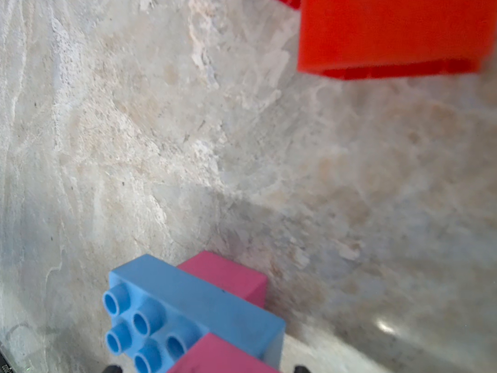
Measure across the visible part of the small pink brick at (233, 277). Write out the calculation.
Physical size ~ 3.3 cm
Edges: (192, 257), (265, 292)
Size in pixels = sqrt((265 - 192)**2 + (292 - 257)**2) = 81 px
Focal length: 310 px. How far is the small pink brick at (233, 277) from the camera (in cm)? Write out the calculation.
Depth = focal length * physical size / size in pixels = 310 * 3.3 / 81 = 12.6 cm
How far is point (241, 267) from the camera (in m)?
0.124
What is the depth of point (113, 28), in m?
0.147
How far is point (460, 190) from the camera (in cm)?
7.7
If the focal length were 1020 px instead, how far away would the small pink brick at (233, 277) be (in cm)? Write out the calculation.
Depth = focal length * physical size / size in pixels = 1020 * 3.3 / 81 = 41.6 cm
